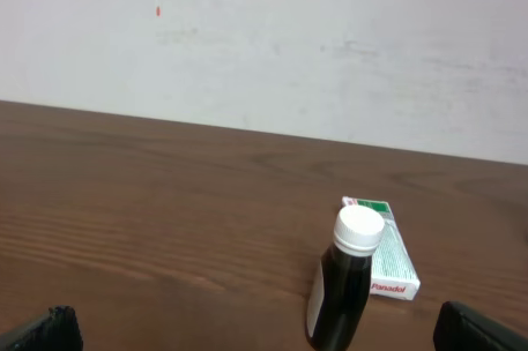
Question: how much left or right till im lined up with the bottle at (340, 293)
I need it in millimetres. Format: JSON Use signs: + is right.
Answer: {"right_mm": 60}

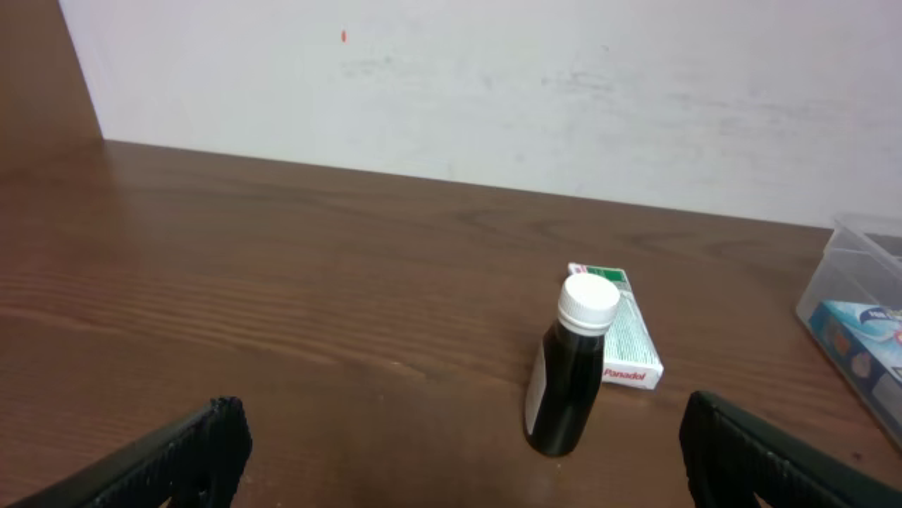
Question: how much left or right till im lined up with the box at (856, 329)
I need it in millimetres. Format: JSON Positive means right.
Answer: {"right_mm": 318}

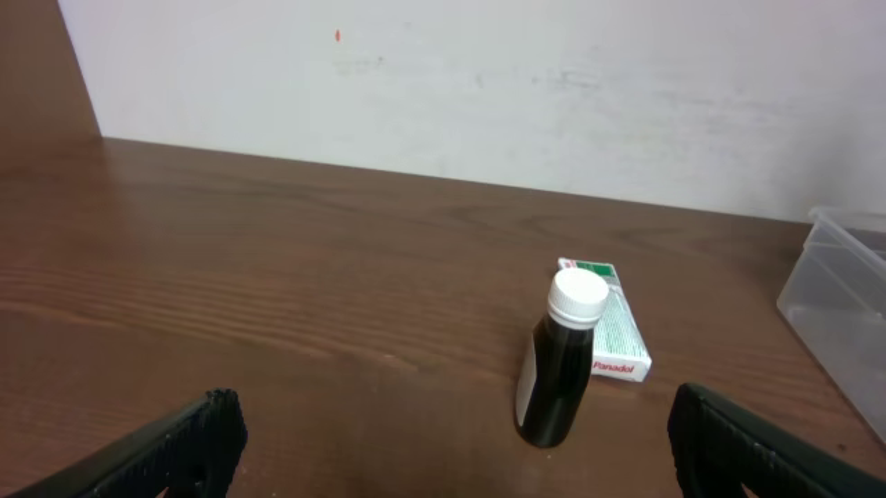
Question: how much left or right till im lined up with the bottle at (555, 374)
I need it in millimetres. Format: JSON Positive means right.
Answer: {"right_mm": 61}

